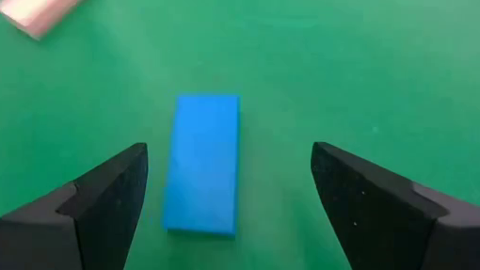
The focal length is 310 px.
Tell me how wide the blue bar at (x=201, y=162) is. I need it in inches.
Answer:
About 1.1in.
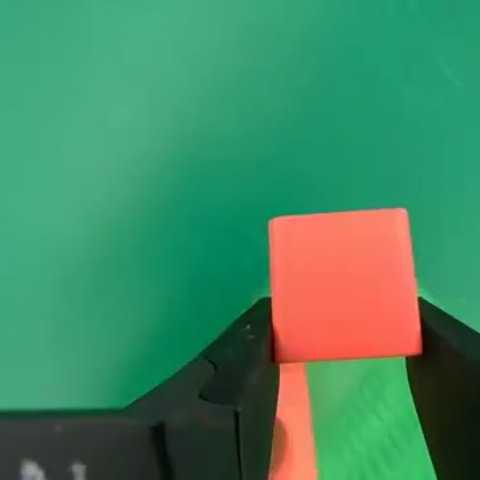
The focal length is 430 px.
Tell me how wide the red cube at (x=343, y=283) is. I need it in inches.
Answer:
About 1.2in.
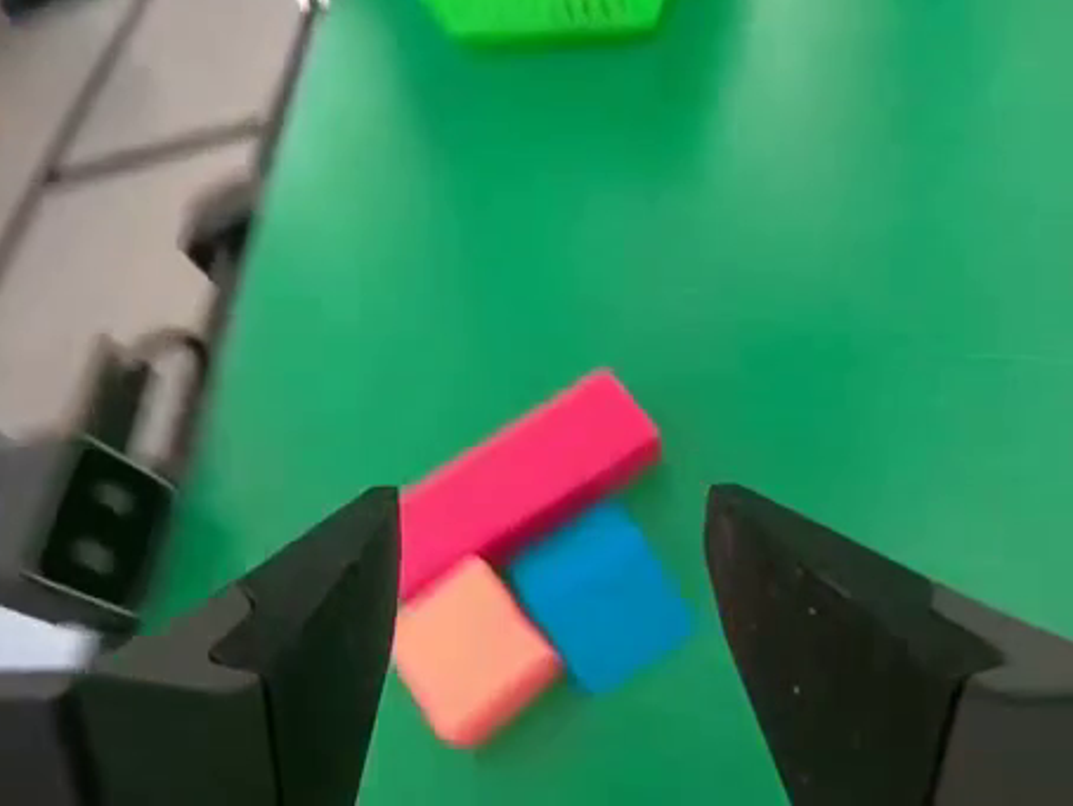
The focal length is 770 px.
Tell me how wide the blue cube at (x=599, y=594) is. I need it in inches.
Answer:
About 1.2in.
